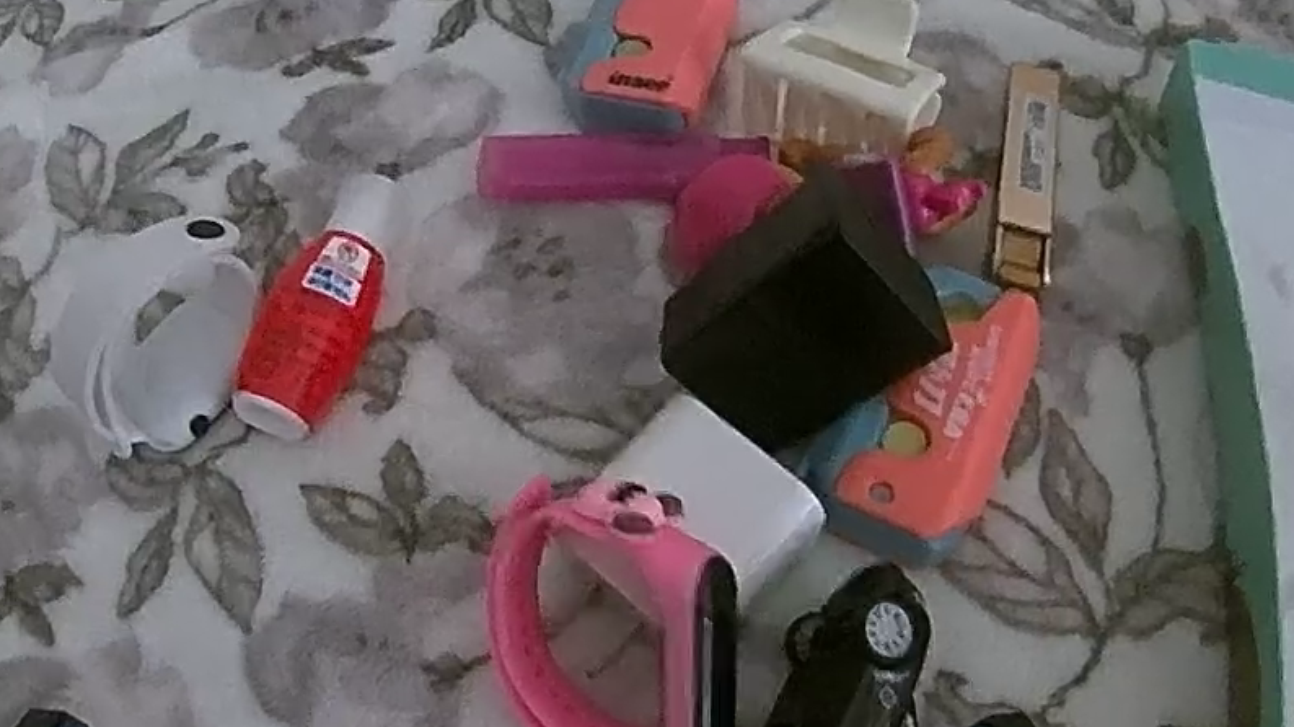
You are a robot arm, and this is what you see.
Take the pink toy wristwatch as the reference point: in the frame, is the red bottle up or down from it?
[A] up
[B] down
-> A
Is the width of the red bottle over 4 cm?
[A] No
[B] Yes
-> A
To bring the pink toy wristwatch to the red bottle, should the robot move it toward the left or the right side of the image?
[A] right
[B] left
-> B
